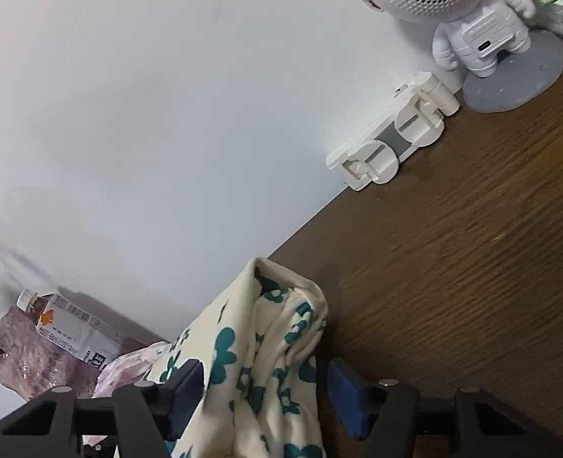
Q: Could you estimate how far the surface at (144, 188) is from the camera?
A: 33.6 cm
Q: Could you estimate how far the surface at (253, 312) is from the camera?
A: 17.7 cm
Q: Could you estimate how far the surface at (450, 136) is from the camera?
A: 20.9 cm
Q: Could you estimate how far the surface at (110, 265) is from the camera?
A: 41.2 cm
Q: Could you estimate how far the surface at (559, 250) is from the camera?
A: 10.8 cm
